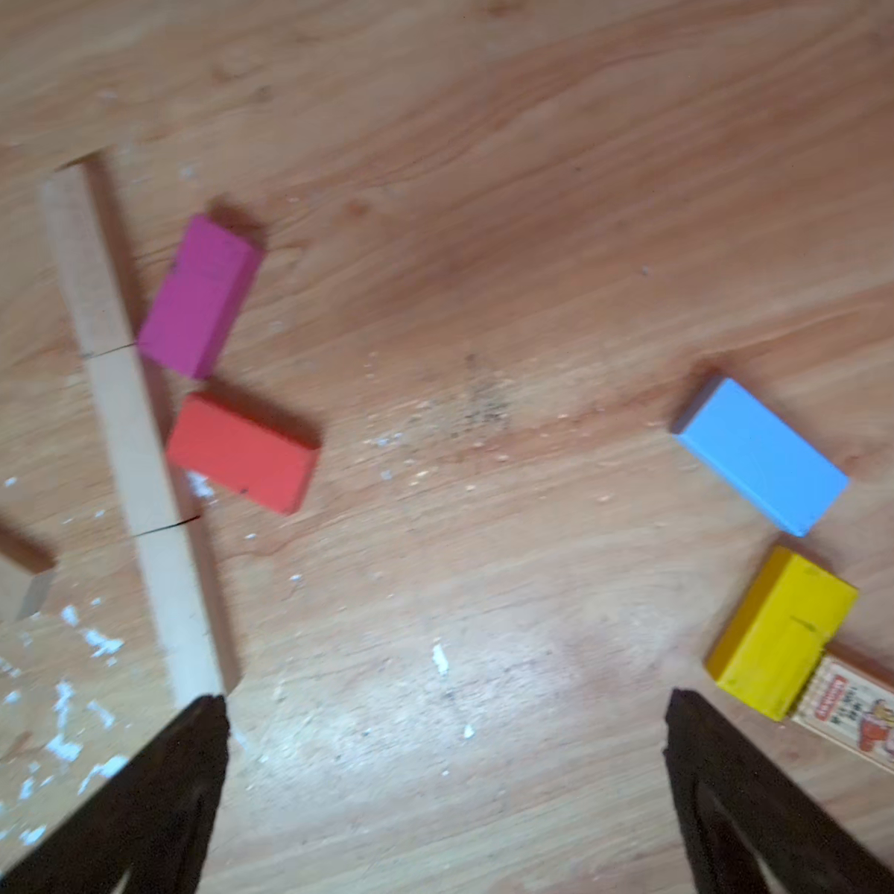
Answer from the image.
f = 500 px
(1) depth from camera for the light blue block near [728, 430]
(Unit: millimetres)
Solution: 199 mm
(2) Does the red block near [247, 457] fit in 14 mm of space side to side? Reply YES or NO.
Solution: NO
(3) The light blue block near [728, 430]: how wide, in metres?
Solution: 0.030 m
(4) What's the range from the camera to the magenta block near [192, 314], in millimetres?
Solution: 216 mm
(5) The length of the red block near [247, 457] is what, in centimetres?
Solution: 6.4 cm
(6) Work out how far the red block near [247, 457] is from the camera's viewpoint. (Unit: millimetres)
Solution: 217 mm
